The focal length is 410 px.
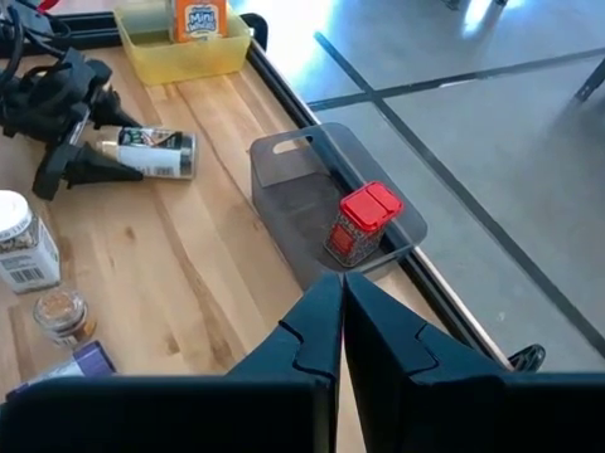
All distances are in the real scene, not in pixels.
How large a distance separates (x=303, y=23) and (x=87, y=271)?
2.54 meters

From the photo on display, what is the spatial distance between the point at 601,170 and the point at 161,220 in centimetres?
251.3

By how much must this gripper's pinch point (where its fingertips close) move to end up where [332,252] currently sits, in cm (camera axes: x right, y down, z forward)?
(2.3, 1.3, 38.5)

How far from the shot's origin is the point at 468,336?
45.3 centimetres

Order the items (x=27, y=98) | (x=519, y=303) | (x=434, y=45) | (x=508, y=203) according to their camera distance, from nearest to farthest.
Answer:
1. (x=27, y=98)
2. (x=519, y=303)
3. (x=508, y=203)
4. (x=434, y=45)

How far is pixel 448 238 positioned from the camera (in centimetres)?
171.3

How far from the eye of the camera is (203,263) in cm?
46.4

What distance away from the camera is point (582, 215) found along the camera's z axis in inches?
76.86

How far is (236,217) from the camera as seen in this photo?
51.0 centimetres

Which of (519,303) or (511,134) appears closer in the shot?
(519,303)

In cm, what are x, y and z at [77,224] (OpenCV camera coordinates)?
(-25.3, -0.2, 46.3)

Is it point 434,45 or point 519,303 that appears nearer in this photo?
point 519,303

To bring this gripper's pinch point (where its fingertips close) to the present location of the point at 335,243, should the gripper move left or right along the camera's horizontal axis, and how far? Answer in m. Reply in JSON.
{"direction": "right", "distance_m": 0.027}

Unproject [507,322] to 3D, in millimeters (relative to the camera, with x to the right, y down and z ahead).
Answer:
(768, 361, 1516)

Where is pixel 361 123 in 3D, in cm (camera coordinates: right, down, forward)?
(29.6, -51.8, 206.3)

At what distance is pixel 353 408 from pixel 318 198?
0.871 feet

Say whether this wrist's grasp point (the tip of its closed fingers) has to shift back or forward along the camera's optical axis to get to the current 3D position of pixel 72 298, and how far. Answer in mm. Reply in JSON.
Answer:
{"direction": "forward", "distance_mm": 247}

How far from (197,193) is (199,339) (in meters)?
0.19

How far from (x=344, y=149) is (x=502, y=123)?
7.014 ft

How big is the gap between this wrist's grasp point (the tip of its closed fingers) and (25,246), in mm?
350

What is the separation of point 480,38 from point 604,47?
1156 mm

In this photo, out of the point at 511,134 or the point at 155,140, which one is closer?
the point at 155,140

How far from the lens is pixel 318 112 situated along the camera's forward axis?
6.752ft

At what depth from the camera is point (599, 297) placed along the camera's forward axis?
1671 millimetres

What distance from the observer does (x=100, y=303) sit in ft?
1.36

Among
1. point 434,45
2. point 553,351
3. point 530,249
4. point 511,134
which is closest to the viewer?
point 553,351

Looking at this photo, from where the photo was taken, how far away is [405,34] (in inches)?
107.02
